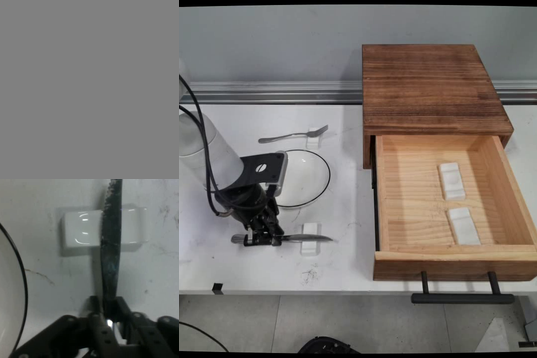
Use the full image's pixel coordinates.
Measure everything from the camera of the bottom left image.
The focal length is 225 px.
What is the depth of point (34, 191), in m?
0.201
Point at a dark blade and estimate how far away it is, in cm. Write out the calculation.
Position in the image: (111, 253)
Endpoints: (100, 238), (121, 239)
Size in the image = √((121 - 100)² + (239 - 238)²) = 21 px
Actual size ≈ 1.7 cm
Depth = focal length · actual size / size in the image = 225 · 1.7 / 21 = 18.2 cm
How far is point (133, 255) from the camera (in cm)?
20.7
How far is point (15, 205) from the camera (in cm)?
20.0
